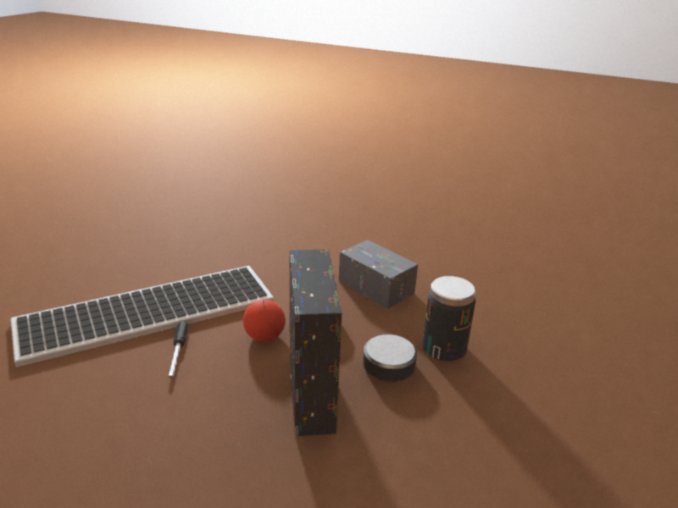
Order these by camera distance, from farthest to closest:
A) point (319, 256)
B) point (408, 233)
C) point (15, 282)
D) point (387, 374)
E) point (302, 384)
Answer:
point (408, 233) > point (15, 282) > point (387, 374) > point (319, 256) > point (302, 384)

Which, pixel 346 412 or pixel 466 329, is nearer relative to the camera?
pixel 346 412

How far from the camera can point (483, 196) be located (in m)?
1.598

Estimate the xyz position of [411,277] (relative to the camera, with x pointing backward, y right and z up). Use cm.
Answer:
(-113.2, 13.7, -4.4)

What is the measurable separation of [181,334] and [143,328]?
2.81 inches

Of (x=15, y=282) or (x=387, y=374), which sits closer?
(x=387, y=374)

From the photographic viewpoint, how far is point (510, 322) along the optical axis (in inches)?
43.03

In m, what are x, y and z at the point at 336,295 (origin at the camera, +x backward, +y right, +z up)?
(-0.771, -0.003, -0.054)

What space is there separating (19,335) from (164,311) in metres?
0.231

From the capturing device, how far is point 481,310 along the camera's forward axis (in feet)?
3.685

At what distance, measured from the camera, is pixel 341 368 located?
962 millimetres

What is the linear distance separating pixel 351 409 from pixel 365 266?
0.317 meters

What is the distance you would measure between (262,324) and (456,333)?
1.030 feet

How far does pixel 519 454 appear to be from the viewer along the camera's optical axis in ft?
2.686

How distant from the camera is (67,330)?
997mm

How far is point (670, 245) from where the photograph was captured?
138.9cm

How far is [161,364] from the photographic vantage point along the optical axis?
0.955 meters
